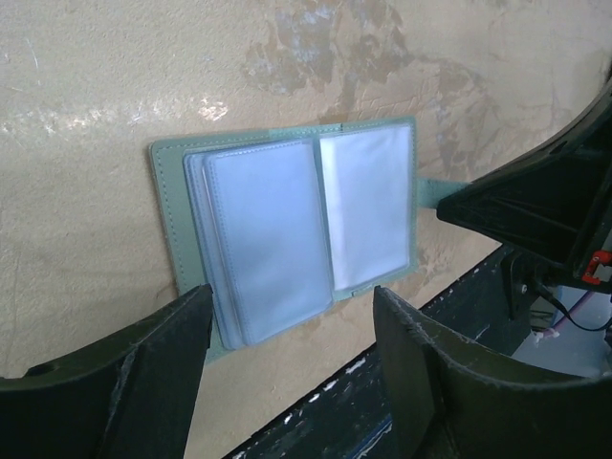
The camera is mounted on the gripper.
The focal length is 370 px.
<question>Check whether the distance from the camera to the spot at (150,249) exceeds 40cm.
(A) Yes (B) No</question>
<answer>B</answer>
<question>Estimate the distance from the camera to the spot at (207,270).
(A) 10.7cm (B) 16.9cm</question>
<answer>B</answer>
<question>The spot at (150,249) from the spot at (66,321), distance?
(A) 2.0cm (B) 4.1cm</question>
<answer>B</answer>
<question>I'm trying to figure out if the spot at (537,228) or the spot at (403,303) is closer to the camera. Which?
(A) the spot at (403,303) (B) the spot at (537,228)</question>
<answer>A</answer>
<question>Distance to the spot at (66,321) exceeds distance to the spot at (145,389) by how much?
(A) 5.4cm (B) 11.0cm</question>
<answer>A</answer>
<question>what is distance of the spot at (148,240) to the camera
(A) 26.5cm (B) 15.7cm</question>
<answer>B</answer>
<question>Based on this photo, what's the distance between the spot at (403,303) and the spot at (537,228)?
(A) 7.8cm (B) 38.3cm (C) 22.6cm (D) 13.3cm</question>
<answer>D</answer>
